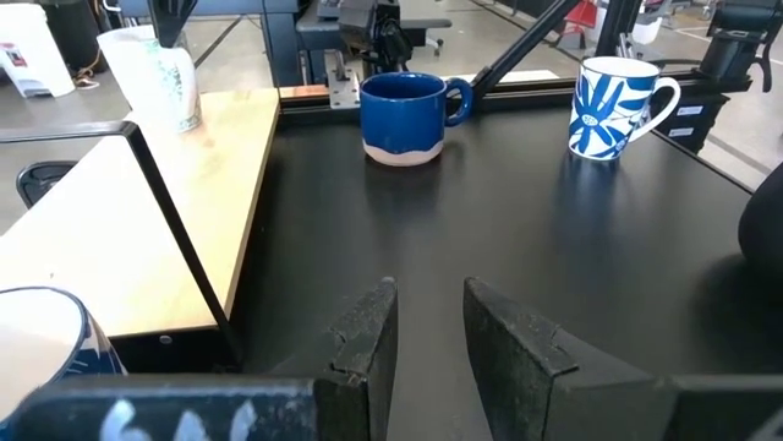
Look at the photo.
**If something were placed exactly halfway between the blue mug at pixel (406, 120) and the blue-rimmed mug at pixel (618, 81), would it appear to the right of the blue mug at pixel (406, 120)?**
Yes

**If the blue-rimmed mug at pixel (618, 81) were pushed a little toward the right edge of the frame, would it get farther from the centre?**
Yes

